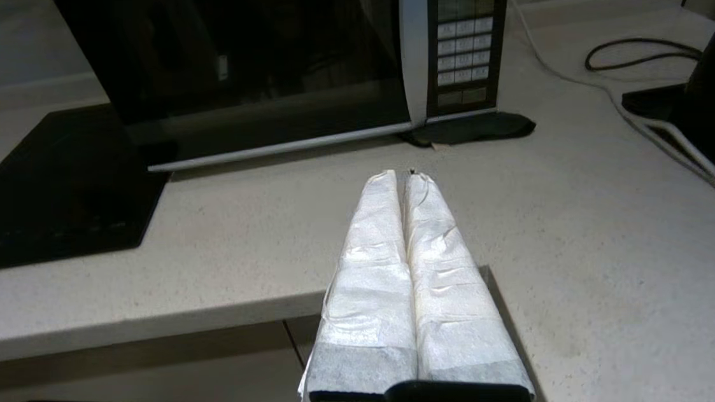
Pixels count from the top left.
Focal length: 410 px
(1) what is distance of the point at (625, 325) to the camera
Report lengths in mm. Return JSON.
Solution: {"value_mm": 340}
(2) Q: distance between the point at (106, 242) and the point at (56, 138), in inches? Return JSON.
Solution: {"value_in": 15.4}
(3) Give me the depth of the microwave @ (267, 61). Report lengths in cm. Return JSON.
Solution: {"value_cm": 48.4}
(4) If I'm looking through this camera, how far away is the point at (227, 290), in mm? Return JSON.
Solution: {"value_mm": 424}
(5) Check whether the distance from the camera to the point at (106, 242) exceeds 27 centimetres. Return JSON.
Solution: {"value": true}
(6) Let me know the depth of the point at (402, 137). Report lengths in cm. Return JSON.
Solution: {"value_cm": 58.4}
